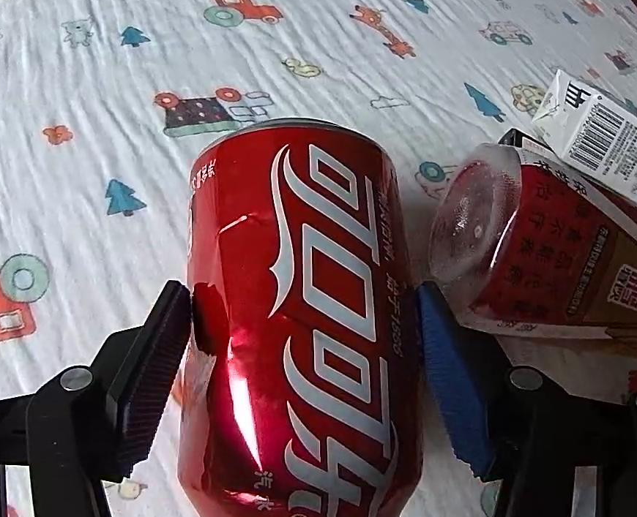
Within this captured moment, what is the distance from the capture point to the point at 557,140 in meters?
0.207

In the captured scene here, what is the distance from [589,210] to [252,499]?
0.432 feet

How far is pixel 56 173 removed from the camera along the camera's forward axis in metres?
0.172

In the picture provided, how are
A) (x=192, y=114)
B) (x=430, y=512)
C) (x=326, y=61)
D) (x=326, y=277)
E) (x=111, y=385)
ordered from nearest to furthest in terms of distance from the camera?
(x=111, y=385)
(x=326, y=277)
(x=430, y=512)
(x=192, y=114)
(x=326, y=61)

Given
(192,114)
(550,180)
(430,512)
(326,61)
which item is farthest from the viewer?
(326,61)

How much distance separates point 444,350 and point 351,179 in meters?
0.048

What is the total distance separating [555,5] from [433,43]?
0.661ft

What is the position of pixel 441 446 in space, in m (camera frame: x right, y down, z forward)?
(0.049, 0.078, 0.168)

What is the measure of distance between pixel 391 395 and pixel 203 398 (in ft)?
0.140

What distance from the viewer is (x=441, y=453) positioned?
0.167 meters

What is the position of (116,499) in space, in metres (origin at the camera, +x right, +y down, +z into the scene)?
(-0.069, 0.090, 0.133)

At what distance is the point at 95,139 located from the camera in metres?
0.183

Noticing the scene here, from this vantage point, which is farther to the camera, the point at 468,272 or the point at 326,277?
the point at 468,272

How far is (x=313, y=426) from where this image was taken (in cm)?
9.0

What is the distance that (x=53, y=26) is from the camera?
0.201m

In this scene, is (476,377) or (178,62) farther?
(178,62)

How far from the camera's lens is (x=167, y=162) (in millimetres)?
188

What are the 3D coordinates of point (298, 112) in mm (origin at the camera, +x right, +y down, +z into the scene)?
(-10, -72, 214)

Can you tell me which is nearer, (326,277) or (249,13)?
(326,277)

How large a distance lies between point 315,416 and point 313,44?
0.698ft

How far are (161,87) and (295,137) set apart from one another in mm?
127

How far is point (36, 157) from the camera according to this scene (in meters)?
0.172

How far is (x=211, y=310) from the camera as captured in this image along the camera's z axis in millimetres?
105
